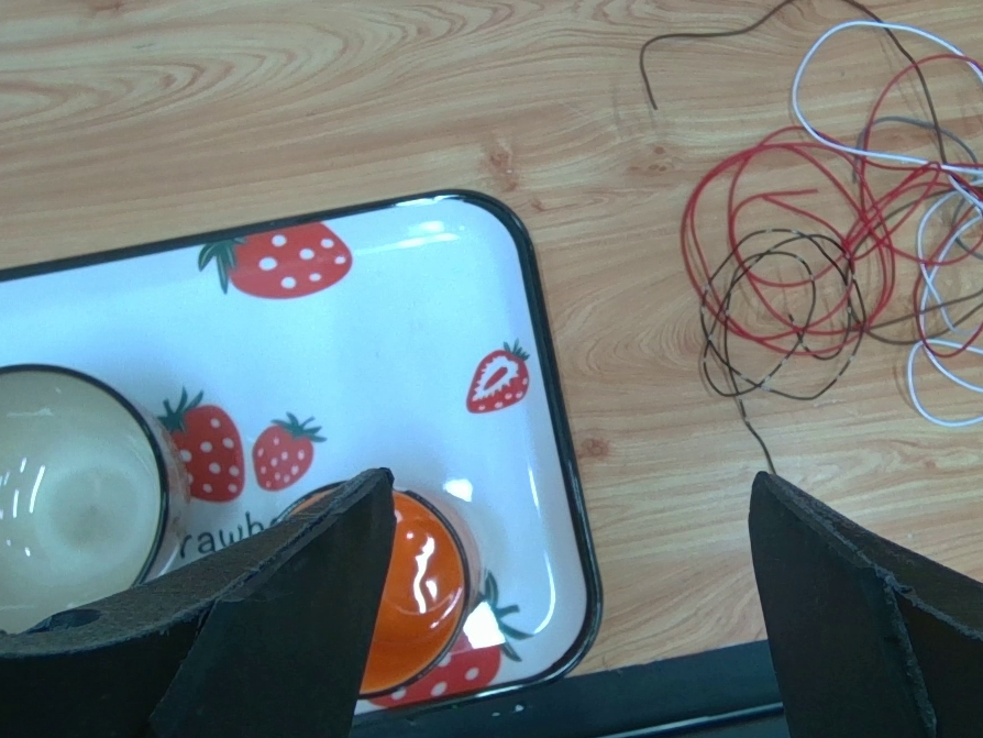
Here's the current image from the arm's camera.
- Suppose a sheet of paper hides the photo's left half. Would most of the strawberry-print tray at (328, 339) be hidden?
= yes
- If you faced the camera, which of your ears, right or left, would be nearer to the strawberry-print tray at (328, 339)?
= right
